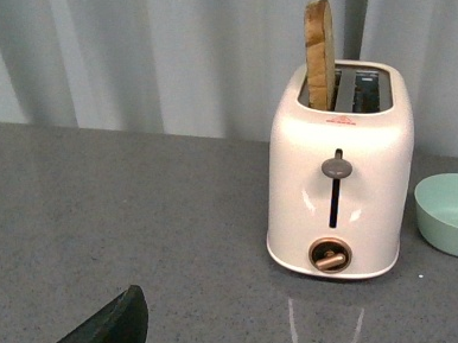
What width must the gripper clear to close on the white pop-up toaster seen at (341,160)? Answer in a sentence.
The breadth of the white pop-up toaster seen at (341,160) is about 4.7 inches.
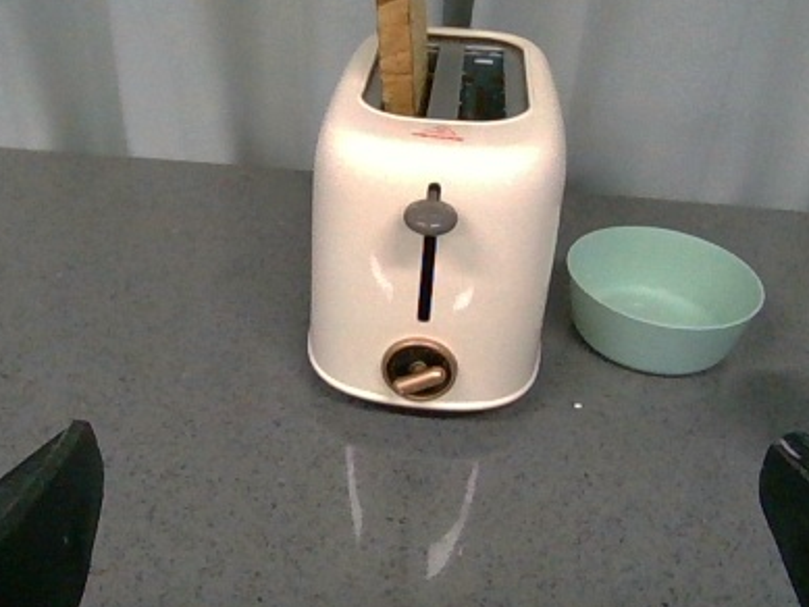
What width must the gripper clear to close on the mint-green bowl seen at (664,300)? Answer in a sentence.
The breadth of the mint-green bowl seen at (664,300) is about 4.6 inches.
